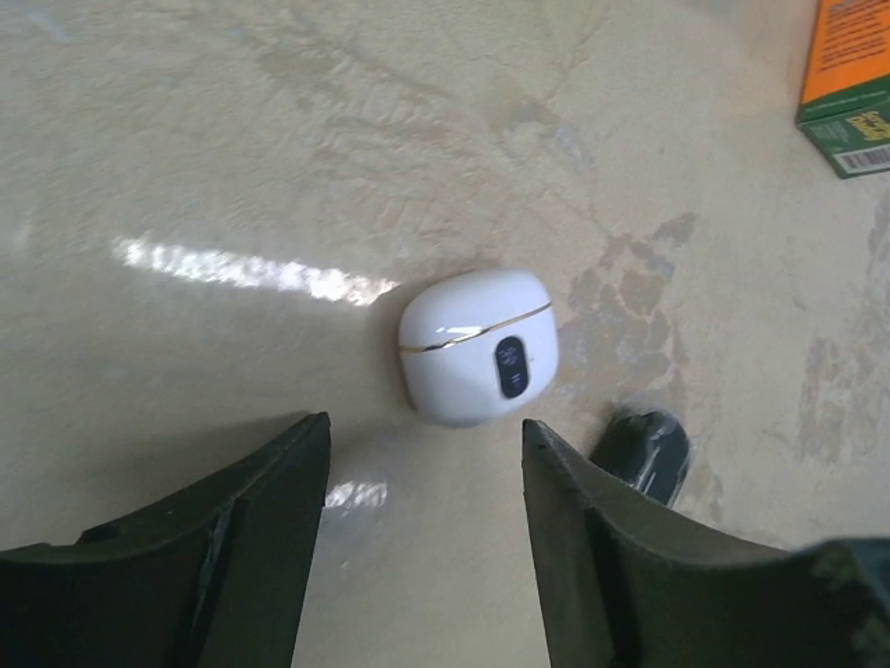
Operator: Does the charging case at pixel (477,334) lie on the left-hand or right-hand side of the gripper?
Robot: right
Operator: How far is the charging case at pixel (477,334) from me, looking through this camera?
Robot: approx. 15.3 cm
